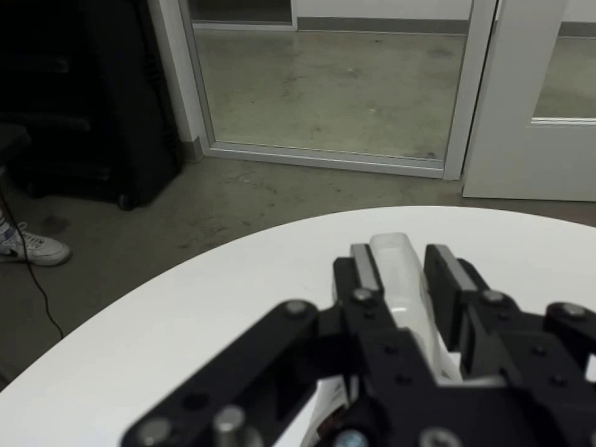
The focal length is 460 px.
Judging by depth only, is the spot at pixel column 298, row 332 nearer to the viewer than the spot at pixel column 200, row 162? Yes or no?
yes
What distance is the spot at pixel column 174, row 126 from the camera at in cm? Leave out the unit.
197
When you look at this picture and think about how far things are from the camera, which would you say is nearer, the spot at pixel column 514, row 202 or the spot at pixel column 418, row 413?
spot at pixel column 418, row 413
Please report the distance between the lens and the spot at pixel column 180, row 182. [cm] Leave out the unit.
195
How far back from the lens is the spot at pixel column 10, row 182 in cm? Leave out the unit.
204
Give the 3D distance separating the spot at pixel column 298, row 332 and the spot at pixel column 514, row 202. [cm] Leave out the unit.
180
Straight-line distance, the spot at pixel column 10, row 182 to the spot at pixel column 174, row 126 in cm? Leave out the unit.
77
